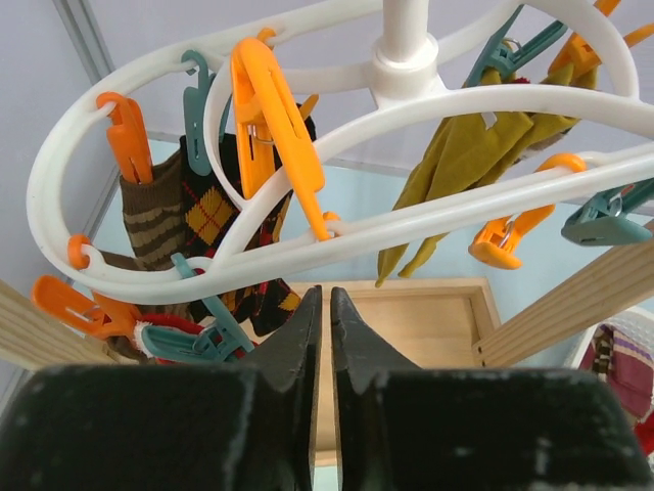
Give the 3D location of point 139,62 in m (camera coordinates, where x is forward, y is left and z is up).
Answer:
(0.178, 0.086, 0.084)

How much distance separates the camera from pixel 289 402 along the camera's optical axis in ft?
0.146

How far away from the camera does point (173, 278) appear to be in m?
0.127

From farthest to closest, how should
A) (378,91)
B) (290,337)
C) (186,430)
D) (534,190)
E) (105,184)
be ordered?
(105,184), (378,91), (534,190), (290,337), (186,430)

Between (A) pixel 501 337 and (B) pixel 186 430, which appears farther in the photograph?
(A) pixel 501 337

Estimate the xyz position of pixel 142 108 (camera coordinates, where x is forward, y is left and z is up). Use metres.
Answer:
(0.729, 0.346, 0.257)

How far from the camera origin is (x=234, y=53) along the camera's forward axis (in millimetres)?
135

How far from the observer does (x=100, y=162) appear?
69.9 cm

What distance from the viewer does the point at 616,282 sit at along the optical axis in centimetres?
34.5

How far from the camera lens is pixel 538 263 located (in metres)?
0.708

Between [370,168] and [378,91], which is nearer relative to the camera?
[378,91]

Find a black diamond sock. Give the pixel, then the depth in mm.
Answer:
(208,215), 255 mm

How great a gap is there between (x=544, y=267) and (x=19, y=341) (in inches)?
29.21

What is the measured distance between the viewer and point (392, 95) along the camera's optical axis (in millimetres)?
146

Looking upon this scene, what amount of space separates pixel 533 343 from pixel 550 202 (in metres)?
0.408

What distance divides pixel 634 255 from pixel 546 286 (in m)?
0.381

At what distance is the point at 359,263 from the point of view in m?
0.666

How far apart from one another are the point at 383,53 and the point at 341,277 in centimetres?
51.9
